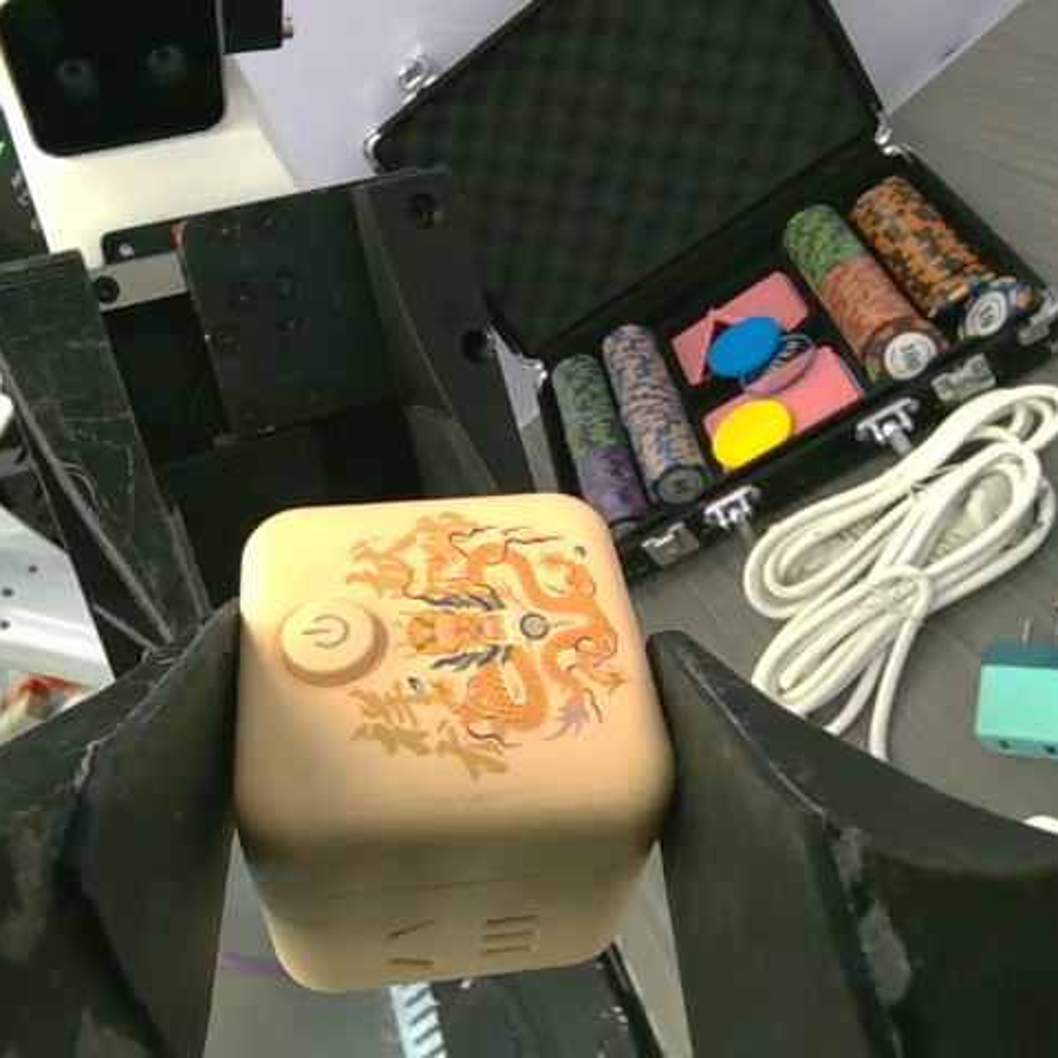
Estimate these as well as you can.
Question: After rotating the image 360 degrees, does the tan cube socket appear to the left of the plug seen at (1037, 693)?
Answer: Yes

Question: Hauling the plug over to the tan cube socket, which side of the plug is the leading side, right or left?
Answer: Left

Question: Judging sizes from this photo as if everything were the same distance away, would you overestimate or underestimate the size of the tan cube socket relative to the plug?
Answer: Overestimate

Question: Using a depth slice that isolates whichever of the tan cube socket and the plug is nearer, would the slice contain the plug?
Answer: No

